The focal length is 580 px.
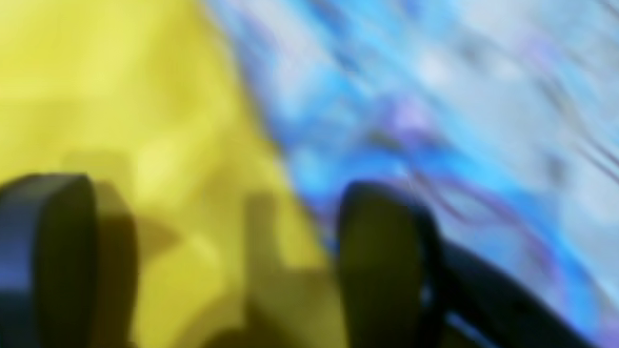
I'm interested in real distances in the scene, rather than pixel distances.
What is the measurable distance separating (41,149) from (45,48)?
2.1 centimetres

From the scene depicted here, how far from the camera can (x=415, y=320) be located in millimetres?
84

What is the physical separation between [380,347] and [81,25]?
0.088 m

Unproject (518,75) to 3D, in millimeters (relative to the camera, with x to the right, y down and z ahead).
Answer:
(47, -22, 148)

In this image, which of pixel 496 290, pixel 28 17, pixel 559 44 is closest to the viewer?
pixel 496 290

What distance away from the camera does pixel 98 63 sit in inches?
4.72

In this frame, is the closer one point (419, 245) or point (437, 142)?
point (419, 245)

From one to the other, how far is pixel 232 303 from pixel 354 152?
0.043 meters

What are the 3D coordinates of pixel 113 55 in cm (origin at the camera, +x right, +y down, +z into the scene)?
(-4.2, -2.5, 12.1)

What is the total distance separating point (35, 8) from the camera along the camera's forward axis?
4.61 inches

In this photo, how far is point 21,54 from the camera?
4.54 inches

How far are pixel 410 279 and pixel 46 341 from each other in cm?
5.3

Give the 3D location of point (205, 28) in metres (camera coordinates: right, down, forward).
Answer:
(-0.023, -0.031, 0.128)

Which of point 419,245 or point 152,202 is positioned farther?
point 152,202

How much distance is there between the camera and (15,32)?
0.379ft

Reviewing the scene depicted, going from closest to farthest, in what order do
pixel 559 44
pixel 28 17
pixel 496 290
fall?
pixel 496 290, pixel 28 17, pixel 559 44

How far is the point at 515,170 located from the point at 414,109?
28mm

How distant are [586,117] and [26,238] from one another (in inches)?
5.15

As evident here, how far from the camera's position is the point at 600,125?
6.02 inches

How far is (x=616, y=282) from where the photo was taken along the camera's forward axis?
150 millimetres

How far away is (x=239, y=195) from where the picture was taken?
0.126m

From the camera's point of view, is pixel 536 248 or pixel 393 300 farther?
pixel 536 248

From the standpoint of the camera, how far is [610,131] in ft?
0.503
